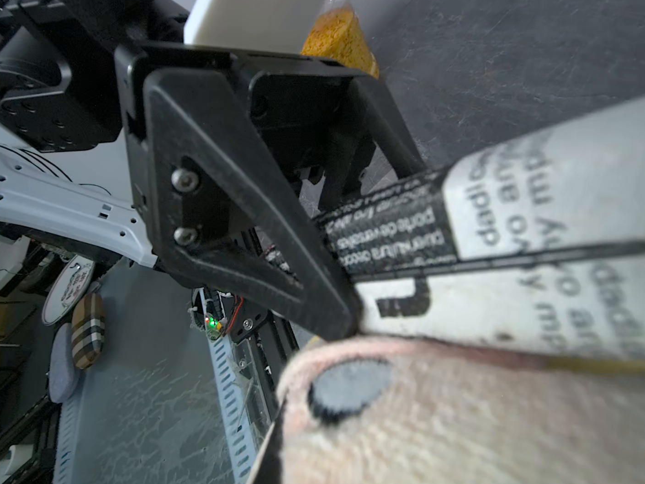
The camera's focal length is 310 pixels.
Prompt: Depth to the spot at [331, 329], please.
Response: 7.7 cm

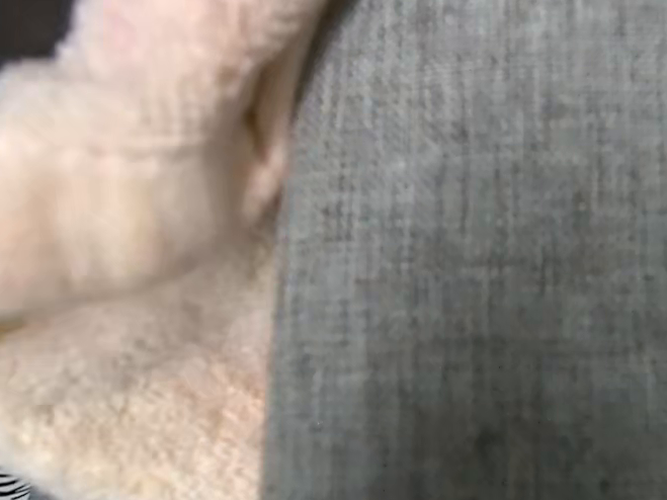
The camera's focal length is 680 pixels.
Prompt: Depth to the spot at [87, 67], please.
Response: 7.3 cm

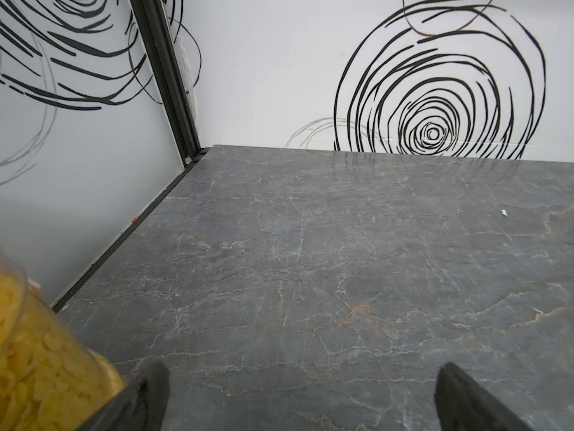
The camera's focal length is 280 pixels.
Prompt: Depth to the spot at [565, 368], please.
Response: 18.4 cm

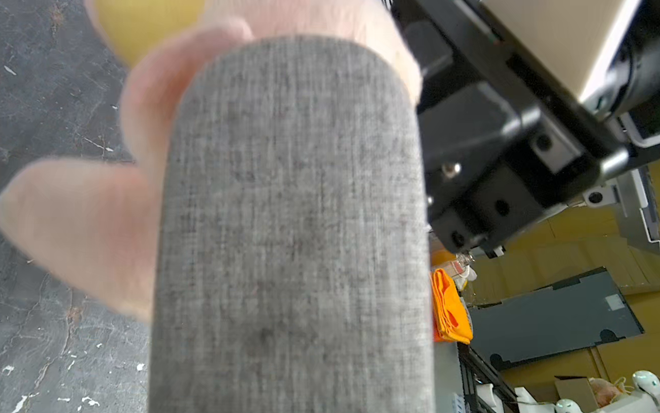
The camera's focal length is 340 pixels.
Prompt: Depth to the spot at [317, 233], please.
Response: 6.8 cm

